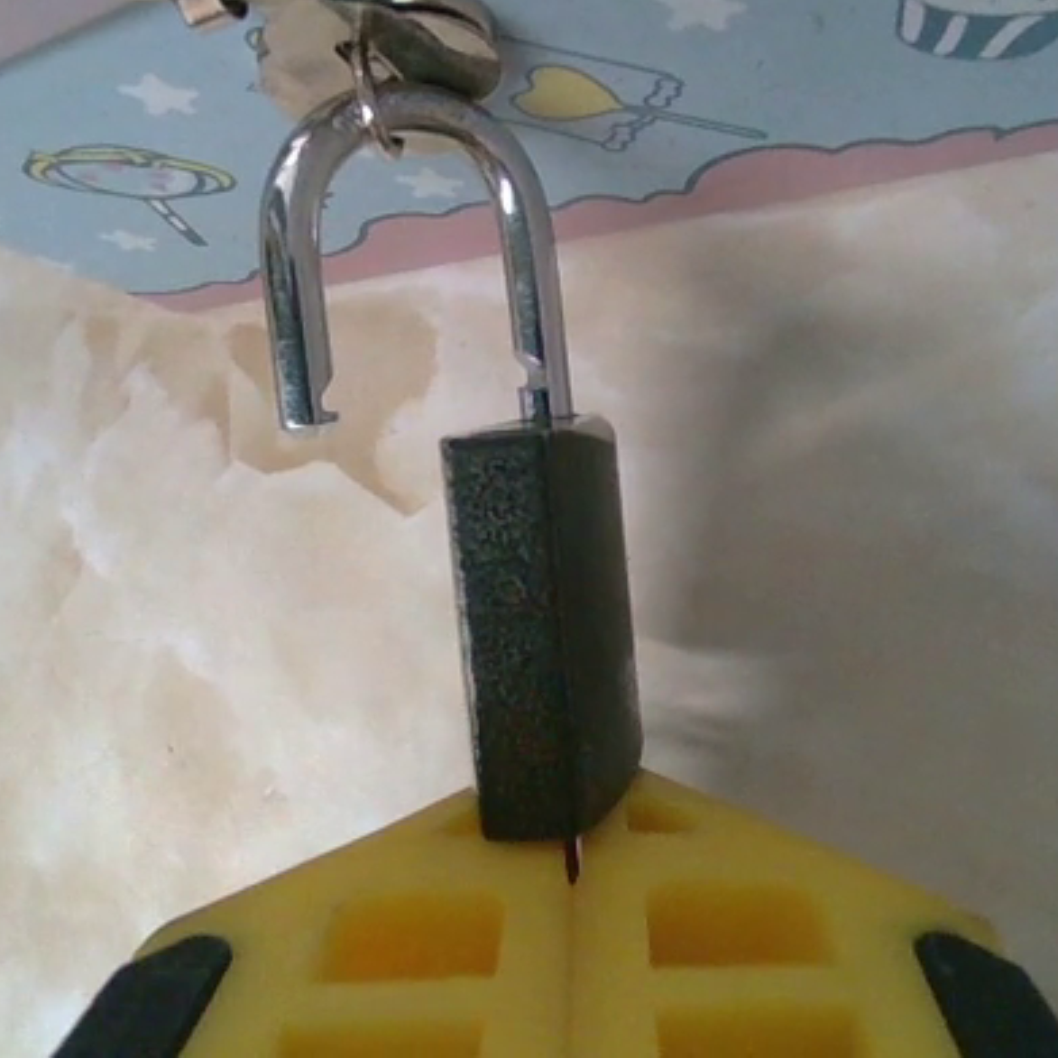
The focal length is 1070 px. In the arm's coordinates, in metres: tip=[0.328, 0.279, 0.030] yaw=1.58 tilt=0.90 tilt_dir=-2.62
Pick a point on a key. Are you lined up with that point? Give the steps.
Key: pixel (572, 856)
Where the gripper would land if lowered vertically: (666, 810)
Gap right in the image: about 0.011 m (measured parallel to the ground, though from here the point appears left of the landing spot)
Gap up in the image: about -0.001 m
Image right, in the arm's axes = (cos(yaw), sin(yaw)) = (cos(1.58), sin(1.58)) = (-0.009, 1.000)
Image up, in the arm's axes = (-sin(yaw), cos(yaw)) = (-1.000, -0.009)
Move = gap right * image right + gap up * image up = 0.011 * (-0.009, 1.000) + (-0.001) * (-1.000, -0.009) = (0.001, 0.011) m
New position = tip + move = (0.328, 0.279) + (0.001, 0.011) = (0.329, 0.290) m
Length of the move = sqrt(0.001^2 + 0.011^2) = 0.011 m
Lined up (within 0.02 m)? 0.011 < 0.02, so yes
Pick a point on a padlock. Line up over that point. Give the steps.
Padlock: pixel (545, 626)
Where the gripper would land if lowered vertically: (666, 810)
Gap right in the image: about 0.011 m (measured parallel to the ground, though from here the point appears left of the landing spot)
Gap up in the image: about 0.015 m
Image right, in the arm's axes = (cos(yaw), sin(yaw)) = (cos(1.58), sin(1.58)) = (-0.009, 1.000)
Image up, in the arm's axes = (-sin(yaw), cos(yaw)) = (-1.000, -0.009)
Move = gap right * image right + gap up * image up = 0.011 * (-0.009, 1.000) + 0.015 * (-1.000, -0.009) = (-0.015, 0.011) m
New position = tip + move = (0.328, 0.279) + (-0.015, 0.011) = (0.313, 0.290) m
Length of the move = sqrt((-0.015)^2 + 0.011^2) = 0.019 m
Lined up already (within 0.02 m)? 0.019 < 0.02, so yes
